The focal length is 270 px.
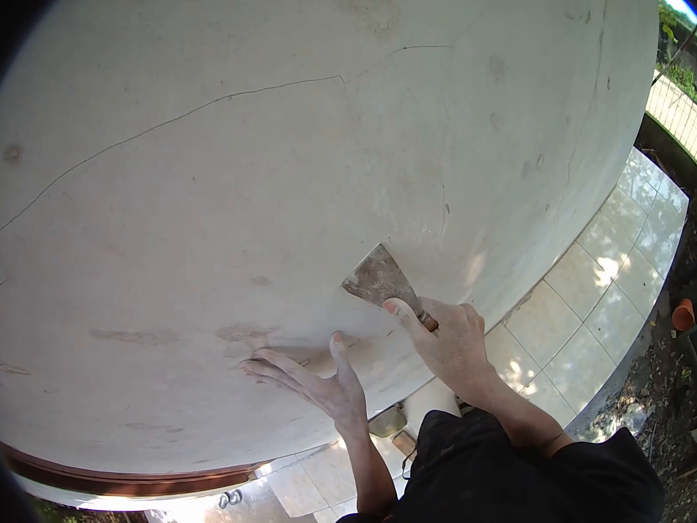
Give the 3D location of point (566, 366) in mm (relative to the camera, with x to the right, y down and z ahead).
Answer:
(1208, 589, 1037)

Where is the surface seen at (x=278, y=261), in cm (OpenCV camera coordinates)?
(-5.1, 0.0, 19.1)

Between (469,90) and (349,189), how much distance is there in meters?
0.125

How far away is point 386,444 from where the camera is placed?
4.263 ft

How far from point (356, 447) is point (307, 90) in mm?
397

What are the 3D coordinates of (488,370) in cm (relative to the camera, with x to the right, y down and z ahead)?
(14.8, 11.7, 24.1)

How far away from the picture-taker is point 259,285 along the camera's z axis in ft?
0.645

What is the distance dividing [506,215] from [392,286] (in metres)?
0.248

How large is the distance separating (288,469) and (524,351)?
1.737 meters

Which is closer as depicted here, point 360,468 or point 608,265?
point 360,468

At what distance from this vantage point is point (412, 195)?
0.220m

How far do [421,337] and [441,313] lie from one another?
0.104 feet

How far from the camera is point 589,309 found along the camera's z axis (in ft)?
3.630

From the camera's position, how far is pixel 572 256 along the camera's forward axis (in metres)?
1.297

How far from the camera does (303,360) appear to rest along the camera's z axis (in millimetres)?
333

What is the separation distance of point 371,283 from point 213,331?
0.499ft

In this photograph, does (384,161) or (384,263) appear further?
(384,263)

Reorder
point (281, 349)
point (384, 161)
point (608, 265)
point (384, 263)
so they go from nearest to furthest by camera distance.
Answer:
point (384, 161) → point (384, 263) → point (281, 349) → point (608, 265)

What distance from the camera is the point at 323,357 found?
355mm

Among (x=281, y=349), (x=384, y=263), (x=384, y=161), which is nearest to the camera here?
(x=384, y=161)

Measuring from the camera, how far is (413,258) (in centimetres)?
30.0

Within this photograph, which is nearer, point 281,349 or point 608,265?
point 281,349

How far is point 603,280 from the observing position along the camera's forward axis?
114.8 centimetres
